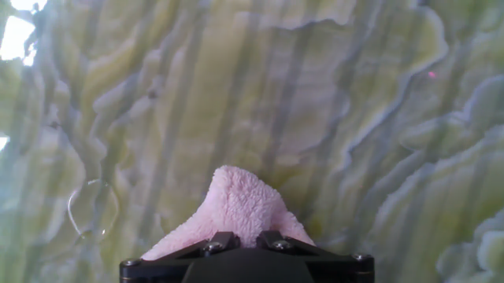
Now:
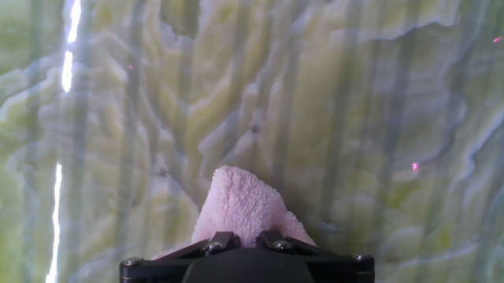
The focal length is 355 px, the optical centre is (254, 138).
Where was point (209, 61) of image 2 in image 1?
[116, 21]
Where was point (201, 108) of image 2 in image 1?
[101, 66]
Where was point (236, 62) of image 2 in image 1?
[142, 26]
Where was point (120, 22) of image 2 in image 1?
out of view
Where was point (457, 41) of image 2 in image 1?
[349, 40]
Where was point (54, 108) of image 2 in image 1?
out of view
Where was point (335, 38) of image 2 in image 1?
[239, 20]
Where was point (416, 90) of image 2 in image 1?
[307, 80]
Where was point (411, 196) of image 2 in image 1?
[291, 180]
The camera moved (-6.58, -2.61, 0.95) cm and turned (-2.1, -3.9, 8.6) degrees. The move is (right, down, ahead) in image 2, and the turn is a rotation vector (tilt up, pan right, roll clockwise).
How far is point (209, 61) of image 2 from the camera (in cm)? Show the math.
In image 1: (116, 21)
Lens distortion: small
Without the rotation = (116, 21) rotated by (2.1, 3.9, -8.6) degrees = (125, 30)
Disparity in x = 125 - 209 = -84 px
Pixels from centre = 125 - 254 = -129 px
Depth = (focal length × move right - pixels from centre × move ahead) / disparity = (355 × (-6.58) - (-129) × 0.95) / (-84) = (-2335.9 - (-122.55)) / (-84) = -2213.35 / (-84) = 26.3 cm
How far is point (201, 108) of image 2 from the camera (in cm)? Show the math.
In image 1: (101, 66)
Lens distortion: small
Without the rotation = (101, 66) rotated by (2.1, 3.9, -8.6) degrees = (118, 76)
Disparity in x = 118 - 201 = -83 px
Pixels from centre = 118 - 254 = -136 px
Depth = (focal length × move right - pixels from centre × move ahead) / disparity = (355 × (-6.58) - (-136) × 0.95) / (-83) = (-2335.9 - (-129.2)) / (-83) = -2206.7 / (-83) = 26.6 cm
